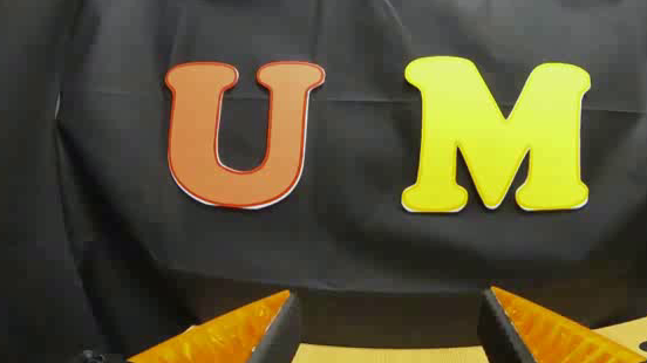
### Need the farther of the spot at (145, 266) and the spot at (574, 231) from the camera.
The spot at (145, 266).

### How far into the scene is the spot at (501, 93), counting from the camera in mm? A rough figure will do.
Around 418 millimetres.

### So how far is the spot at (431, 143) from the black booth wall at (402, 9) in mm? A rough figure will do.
Around 201 millimetres.

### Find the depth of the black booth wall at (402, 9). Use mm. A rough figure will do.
Around 426 millimetres.

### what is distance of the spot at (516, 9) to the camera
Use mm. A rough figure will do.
Around 399 millimetres.

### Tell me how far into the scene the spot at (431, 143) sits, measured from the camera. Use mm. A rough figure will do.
Around 438 millimetres.

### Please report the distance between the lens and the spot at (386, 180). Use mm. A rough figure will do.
Around 455 millimetres.

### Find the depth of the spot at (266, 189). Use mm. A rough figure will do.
Around 477 millimetres.

